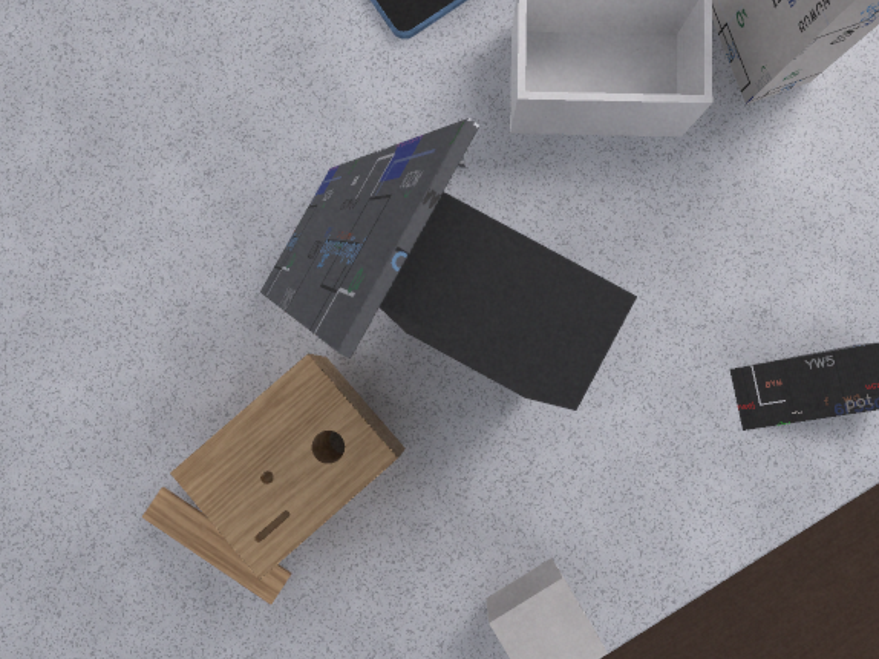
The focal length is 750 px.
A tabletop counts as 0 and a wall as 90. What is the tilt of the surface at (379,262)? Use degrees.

65

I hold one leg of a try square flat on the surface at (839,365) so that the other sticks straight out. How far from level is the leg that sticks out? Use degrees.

71

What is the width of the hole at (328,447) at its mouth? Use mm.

19

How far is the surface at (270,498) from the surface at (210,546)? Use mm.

87

